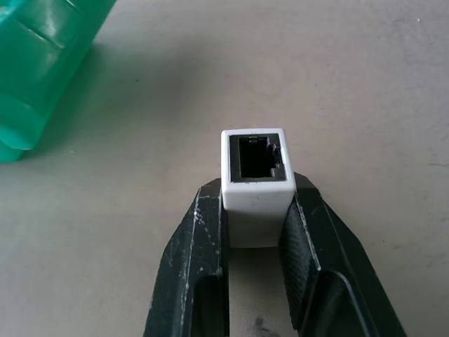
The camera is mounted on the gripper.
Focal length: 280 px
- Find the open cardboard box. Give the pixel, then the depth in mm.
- I can't see the open cardboard box here.
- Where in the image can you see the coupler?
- (254, 184)
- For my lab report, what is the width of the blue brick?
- I'd need a view that shows the blue brick, and this one doesn't.
